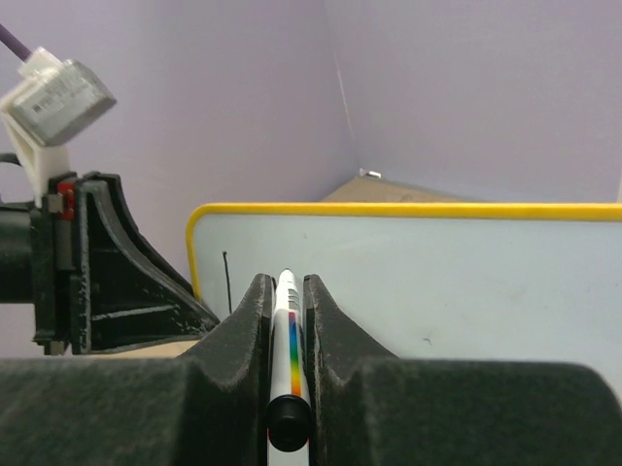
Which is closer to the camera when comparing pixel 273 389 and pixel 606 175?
pixel 273 389

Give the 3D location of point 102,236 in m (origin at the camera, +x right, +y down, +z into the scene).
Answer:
(-0.115, 0.002, 0.228)

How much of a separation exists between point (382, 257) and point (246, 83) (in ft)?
1.872

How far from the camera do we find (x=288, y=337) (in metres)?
0.113

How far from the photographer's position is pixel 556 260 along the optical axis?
16.7 centimetres

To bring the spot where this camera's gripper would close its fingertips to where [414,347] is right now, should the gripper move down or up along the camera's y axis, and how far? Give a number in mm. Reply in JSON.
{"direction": "down", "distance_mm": 27}

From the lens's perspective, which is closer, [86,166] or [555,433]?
[555,433]

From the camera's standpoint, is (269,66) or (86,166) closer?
(86,166)

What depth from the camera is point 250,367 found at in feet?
0.242

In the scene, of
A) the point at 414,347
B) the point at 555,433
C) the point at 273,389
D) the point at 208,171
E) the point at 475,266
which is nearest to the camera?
the point at 555,433

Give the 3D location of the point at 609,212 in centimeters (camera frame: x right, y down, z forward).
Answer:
(10.8, -0.8, 15.6)

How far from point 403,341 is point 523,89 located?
50.2cm

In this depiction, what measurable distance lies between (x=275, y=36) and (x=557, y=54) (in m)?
0.418

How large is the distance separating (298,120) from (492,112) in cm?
32.7

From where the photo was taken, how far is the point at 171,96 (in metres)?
0.622

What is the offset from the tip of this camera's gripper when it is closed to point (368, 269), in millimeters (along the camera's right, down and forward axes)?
(37, -10, 63)

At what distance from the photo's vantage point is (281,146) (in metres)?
0.768

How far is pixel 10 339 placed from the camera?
564mm

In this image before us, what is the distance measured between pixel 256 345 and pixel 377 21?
71.5 cm

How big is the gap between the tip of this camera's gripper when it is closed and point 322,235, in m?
0.080

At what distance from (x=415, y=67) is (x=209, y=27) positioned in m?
0.328

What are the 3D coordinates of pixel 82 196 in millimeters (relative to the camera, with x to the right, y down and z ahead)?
(-120, -19, 215)

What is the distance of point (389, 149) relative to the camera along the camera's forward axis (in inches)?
32.24

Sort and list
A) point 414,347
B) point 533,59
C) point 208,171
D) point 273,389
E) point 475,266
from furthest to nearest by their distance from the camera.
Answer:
point 208,171
point 533,59
point 414,347
point 475,266
point 273,389

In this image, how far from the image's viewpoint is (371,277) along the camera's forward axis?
21.1cm

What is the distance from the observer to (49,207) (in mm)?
208

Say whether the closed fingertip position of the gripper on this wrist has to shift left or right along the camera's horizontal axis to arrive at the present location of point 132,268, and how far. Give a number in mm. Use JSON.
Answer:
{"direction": "left", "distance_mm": 95}
